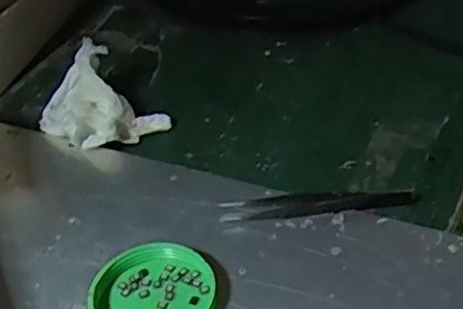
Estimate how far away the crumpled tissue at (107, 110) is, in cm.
43.0
